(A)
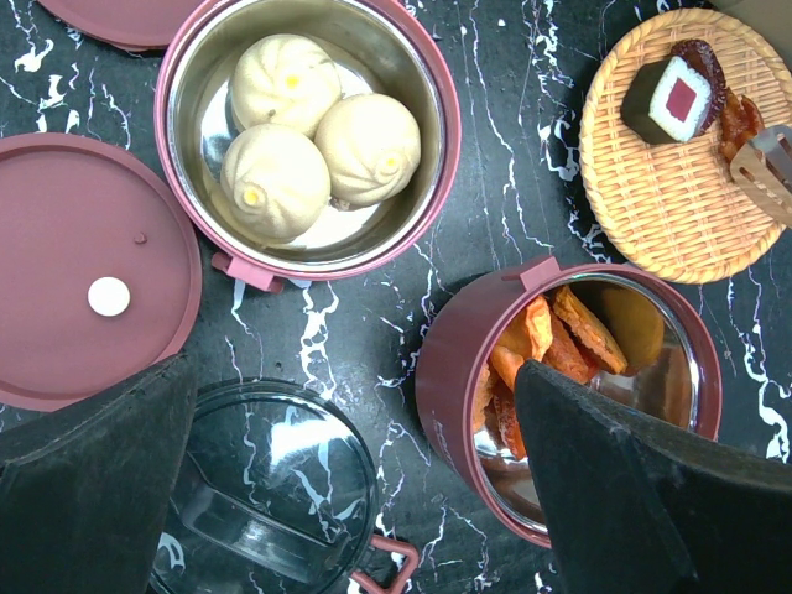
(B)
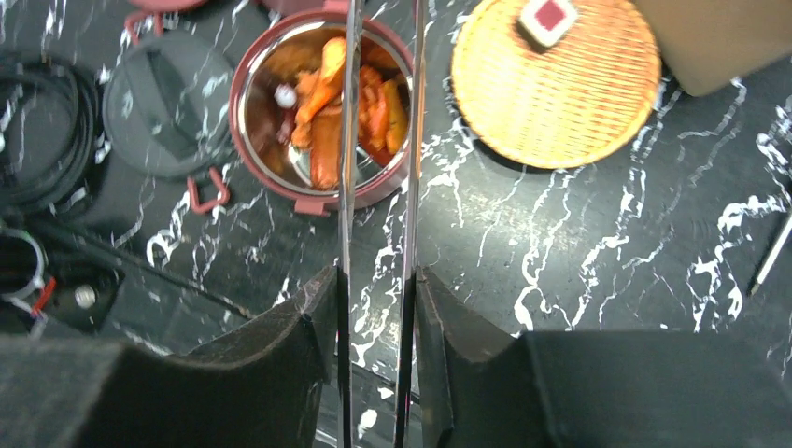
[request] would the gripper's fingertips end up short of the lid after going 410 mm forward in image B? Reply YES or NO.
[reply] NO.
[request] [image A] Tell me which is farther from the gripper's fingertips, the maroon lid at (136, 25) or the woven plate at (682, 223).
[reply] woven plate
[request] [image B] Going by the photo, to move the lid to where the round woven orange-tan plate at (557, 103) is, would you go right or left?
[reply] right
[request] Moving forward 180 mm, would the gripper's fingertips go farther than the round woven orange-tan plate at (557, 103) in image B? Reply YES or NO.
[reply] NO.
